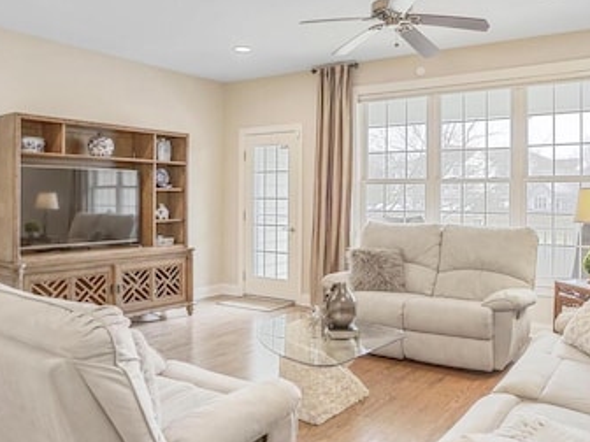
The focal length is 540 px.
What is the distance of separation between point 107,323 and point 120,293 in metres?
3.96

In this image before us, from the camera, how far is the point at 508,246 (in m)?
4.38

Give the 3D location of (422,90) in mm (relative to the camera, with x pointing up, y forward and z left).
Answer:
(1339, 5394, -1311)

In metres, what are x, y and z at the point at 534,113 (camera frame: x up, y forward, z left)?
(1.01, 4.83, -2.23)

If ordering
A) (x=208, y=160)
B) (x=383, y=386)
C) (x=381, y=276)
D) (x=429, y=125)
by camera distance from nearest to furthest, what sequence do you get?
(x=383, y=386) < (x=381, y=276) < (x=429, y=125) < (x=208, y=160)

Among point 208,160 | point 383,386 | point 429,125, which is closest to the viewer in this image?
point 383,386

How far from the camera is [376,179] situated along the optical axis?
19.3 ft

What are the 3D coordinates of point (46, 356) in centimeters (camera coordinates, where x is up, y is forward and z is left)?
(-36, 151, 65)

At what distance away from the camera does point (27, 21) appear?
4733 mm

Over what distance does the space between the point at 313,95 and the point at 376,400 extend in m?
3.83

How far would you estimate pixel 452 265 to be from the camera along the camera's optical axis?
460cm

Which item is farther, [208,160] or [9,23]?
[208,160]

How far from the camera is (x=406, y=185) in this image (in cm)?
568

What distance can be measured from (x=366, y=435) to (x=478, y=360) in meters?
1.33

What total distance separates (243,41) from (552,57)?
2.84 metres

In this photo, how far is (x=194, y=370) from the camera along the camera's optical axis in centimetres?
245

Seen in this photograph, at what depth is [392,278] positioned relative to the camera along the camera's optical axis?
464cm

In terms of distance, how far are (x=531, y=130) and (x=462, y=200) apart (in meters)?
0.94

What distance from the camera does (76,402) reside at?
1.50 meters

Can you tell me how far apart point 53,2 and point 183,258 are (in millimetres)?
2769

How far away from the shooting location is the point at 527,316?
13.9 ft

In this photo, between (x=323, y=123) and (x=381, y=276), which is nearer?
(x=381, y=276)

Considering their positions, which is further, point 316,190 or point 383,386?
point 316,190
